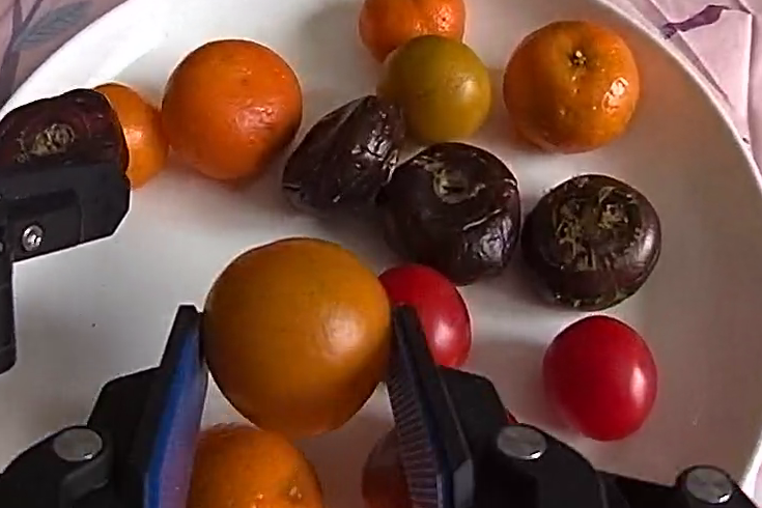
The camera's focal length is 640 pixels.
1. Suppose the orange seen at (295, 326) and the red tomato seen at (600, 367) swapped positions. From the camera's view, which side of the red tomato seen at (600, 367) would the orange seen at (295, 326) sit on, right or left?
right
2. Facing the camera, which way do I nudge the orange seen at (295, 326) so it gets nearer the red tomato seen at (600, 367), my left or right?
left
